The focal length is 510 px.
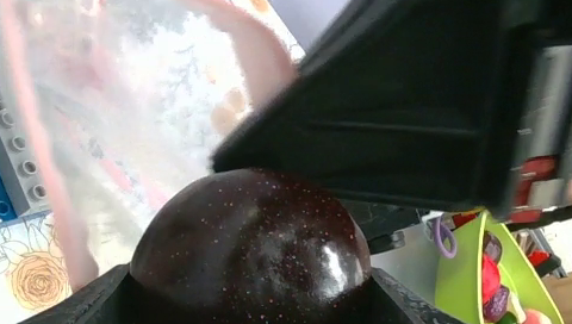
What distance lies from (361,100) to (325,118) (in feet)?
0.037

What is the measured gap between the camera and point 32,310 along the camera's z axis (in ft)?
1.010

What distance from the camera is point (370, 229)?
0.435 metres

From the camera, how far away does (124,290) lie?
0.124 meters

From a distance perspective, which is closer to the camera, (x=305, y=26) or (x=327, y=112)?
(x=327, y=112)

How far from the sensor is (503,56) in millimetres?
134

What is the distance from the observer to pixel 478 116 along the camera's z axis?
0.470ft

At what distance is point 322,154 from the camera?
0.157 meters

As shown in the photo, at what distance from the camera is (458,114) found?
14.7 centimetres

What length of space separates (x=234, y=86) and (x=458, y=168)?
0.070 m

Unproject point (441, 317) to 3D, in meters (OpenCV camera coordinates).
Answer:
(0.031, 0.031, 0.103)

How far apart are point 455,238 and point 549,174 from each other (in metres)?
0.670

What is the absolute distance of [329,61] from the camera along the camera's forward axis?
144 mm

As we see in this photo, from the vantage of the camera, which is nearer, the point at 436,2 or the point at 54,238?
the point at 436,2

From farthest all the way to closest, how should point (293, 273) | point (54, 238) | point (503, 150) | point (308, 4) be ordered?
point (308, 4) > point (54, 238) > point (503, 150) > point (293, 273)

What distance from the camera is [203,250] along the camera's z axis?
0.115 metres

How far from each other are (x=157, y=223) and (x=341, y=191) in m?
0.062

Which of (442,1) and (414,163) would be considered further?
(414,163)

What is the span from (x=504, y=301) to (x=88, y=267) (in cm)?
78.2

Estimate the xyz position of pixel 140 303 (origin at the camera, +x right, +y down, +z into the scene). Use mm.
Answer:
(-36, 34, 120)

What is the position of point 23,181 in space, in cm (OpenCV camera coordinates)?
(-15.8, 1.2, 29.9)

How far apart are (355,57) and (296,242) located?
55 millimetres

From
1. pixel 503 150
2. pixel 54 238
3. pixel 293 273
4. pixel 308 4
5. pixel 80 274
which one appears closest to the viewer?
pixel 293 273
